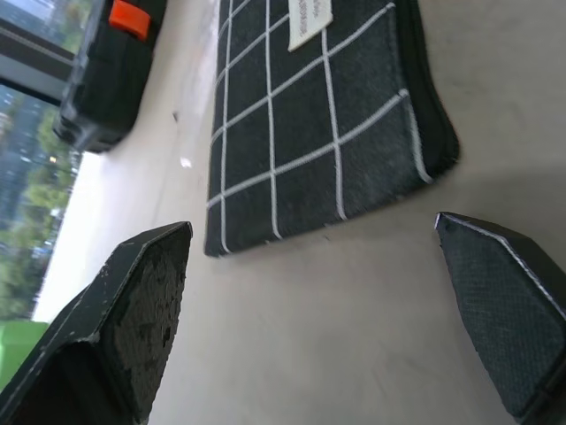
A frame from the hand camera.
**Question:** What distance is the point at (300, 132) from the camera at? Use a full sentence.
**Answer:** From the viewpoint of this photo, the point at (300, 132) is 13.7 cm away.

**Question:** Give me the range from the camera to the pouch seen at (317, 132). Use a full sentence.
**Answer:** In this image, the depth of the pouch seen at (317, 132) is roughly 12.9 cm.

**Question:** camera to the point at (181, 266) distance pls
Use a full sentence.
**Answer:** The point at (181, 266) sits 9.3 cm from the camera.

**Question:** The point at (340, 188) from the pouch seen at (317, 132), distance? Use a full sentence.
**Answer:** From the point at (340, 188) to the pouch seen at (317, 132) it is 2.6 cm.

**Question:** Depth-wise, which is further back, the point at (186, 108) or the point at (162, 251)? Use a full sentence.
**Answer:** In this photo, of the point at (186, 108) and the point at (162, 251), the more distant one is the point at (186, 108).

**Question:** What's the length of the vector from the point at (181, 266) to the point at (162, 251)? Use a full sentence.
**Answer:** The point at (162, 251) lies at a distance from the point at (181, 266) of about 1.6 cm.

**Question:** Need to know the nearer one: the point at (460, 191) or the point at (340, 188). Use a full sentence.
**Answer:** In the depth comparison of the point at (460, 191) and the point at (340, 188), the closer one is the point at (460, 191).

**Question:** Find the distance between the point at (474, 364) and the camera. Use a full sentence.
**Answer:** The camera sees the point at (474, 364) at a depth of 8.2 cm.

